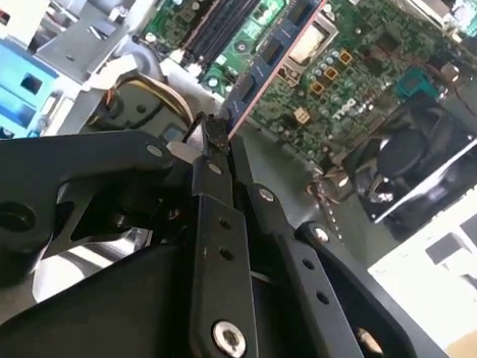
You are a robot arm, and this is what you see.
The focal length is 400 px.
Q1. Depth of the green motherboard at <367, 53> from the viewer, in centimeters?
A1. about 37 cm

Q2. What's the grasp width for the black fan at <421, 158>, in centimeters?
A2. about 9 cm

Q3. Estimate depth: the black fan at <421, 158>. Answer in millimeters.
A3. about 296 mm

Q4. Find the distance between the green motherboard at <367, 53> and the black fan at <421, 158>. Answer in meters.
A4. about 0.13 m

